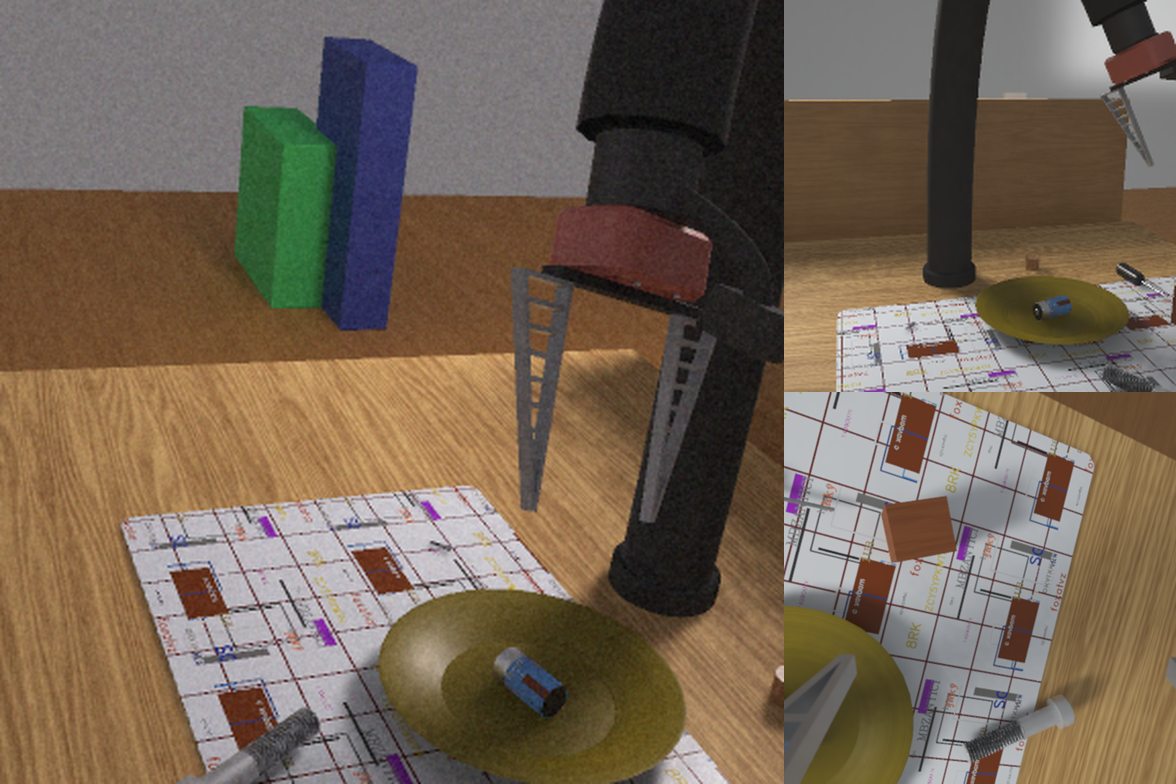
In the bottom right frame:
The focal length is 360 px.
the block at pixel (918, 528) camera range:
0.275 metres
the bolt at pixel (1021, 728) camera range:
0.351 metres
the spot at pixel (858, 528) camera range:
0.314 metres
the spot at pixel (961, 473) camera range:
0.340 metres
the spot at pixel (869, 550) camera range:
0.318 metres
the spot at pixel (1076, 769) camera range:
0.406 metres
